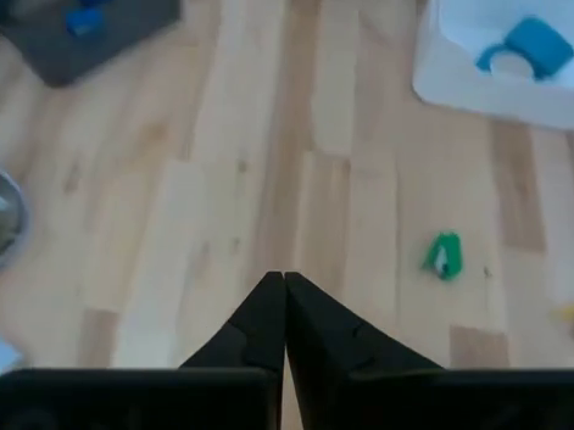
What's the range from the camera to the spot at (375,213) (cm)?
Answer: 36.7
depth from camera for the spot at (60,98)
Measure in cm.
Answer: 38.5
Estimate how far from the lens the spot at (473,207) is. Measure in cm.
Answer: 37.9
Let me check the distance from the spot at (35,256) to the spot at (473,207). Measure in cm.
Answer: 39.2
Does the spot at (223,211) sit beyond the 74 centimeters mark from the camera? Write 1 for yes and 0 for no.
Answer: 0
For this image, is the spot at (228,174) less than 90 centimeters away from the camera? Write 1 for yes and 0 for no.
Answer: 1
